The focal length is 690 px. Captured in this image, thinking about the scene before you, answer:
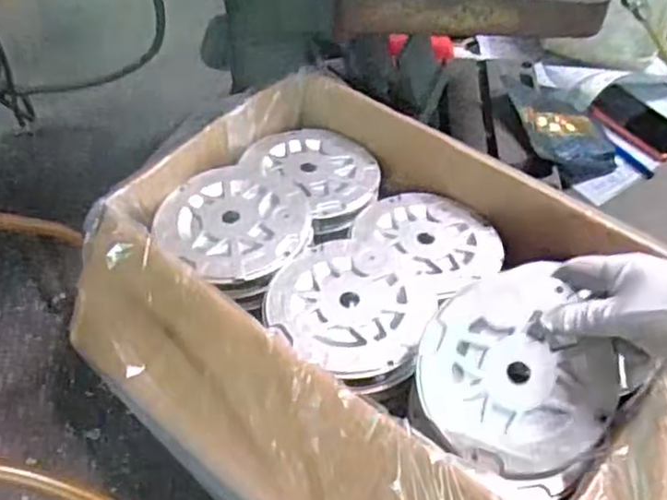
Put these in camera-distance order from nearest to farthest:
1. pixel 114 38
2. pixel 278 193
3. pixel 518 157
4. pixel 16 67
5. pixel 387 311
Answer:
pixel 387 311 → pixel 278 193 → pixel 518 157 → pixel 16 67 → pixel 114 38

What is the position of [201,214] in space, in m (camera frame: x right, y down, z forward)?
(-0.118, -0.032, 0.622)

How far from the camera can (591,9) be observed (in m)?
0.635

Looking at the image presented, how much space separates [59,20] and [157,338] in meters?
0.773

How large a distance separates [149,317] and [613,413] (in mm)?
357

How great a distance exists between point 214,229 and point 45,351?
27.8 centimetres

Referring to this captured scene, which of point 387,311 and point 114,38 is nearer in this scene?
point 387,311

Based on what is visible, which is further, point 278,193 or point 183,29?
point 183,29

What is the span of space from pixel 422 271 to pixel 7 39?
0.822 meters

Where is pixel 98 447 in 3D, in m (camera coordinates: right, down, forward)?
(-0.227, 0.191, 0.677)

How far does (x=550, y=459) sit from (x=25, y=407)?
0.523 m

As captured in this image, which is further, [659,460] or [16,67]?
[16,67]

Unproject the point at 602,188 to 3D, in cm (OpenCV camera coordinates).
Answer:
(36.0, -8.2, 91.7)

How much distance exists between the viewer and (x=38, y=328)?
30.28 inches

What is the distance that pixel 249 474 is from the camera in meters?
0.518

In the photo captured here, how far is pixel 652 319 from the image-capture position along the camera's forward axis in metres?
0.425

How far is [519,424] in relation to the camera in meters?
0.476

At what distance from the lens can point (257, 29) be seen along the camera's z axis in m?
0.768

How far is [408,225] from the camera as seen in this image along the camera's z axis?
25.26 inches

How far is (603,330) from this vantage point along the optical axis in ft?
1.489

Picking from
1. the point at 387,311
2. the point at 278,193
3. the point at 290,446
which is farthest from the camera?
the point at 278,193

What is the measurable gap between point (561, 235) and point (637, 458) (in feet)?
0.685

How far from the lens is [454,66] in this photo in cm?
95.1
